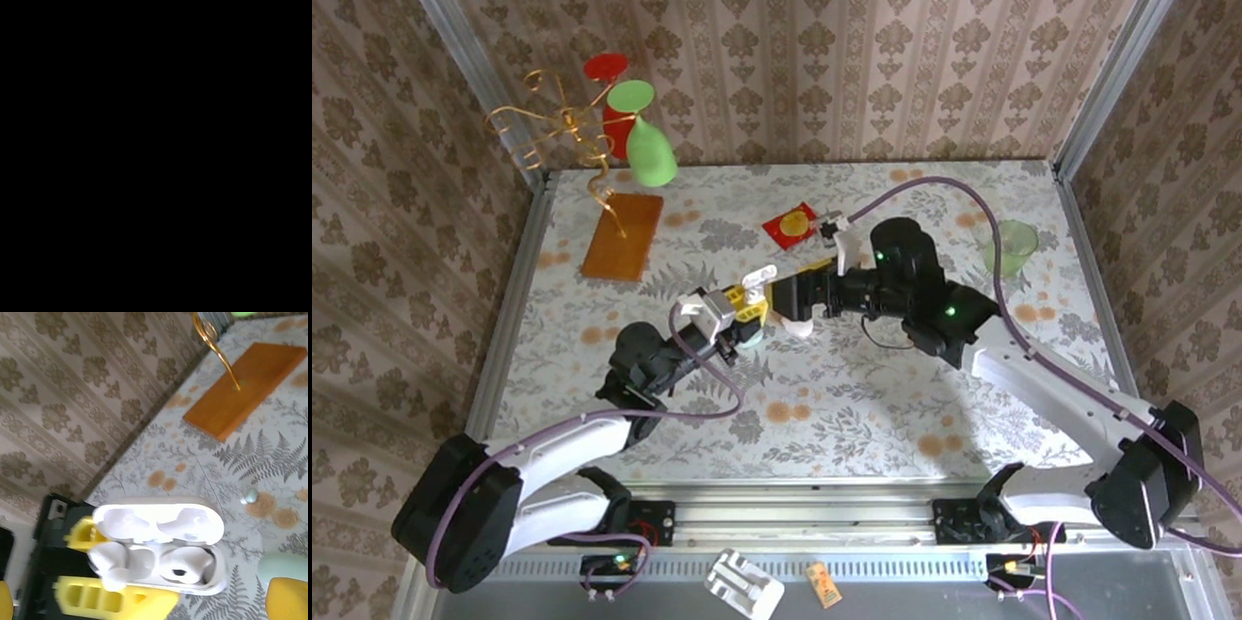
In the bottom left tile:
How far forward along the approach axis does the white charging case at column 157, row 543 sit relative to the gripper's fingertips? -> Around 1.5 inches forward.
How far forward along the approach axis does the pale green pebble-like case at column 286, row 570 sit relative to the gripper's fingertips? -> Around 6.7 inches forward.
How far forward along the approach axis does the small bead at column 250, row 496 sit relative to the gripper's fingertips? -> Around 11.3 inches forward.
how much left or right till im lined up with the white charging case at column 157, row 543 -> Estimate: 0.4 inches right.
